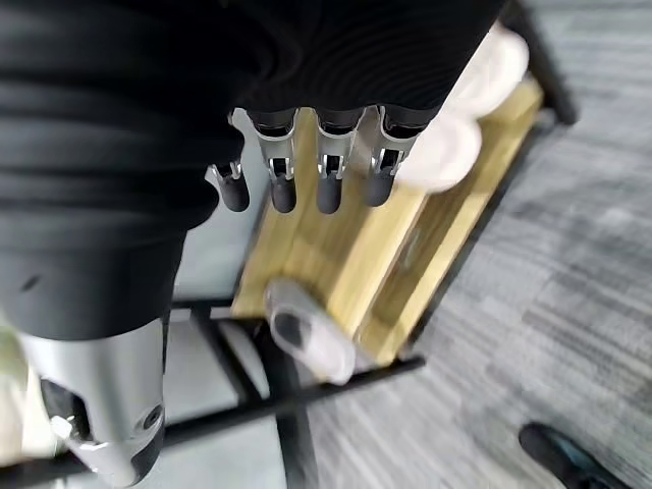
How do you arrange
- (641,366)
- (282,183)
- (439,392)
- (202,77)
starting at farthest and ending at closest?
(439,392)
(641,366)
(282,183)
(202,77)

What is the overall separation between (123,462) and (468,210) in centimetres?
61.9

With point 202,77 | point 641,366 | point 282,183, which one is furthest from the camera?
point 641,366

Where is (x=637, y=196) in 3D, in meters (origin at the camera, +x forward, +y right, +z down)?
(0.496, 0.509, -0.100)

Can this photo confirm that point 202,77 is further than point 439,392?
No

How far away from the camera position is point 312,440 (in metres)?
1.055

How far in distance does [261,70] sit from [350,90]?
26 mm

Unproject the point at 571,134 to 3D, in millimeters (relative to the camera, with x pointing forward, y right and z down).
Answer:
(559, 453, -218)

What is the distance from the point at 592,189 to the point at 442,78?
643mm

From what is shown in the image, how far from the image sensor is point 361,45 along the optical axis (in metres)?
0.061

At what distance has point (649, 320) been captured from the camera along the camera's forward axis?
47.7 cm

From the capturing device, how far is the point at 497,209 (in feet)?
2.106

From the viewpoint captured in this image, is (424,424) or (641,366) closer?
(641,366)

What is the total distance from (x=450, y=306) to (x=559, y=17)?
56.7 cm

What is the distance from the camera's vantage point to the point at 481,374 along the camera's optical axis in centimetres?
65.1

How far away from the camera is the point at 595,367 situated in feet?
1.713

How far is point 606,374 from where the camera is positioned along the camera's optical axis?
51.0cm

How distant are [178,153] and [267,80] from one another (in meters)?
0.026

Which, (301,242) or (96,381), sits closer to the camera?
(96,381)

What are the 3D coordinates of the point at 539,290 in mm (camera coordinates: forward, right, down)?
(585, 415, 55)

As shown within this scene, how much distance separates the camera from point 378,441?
2.785 ft

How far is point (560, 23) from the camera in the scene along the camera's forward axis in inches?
22.19

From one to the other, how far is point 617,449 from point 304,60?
0.727 m
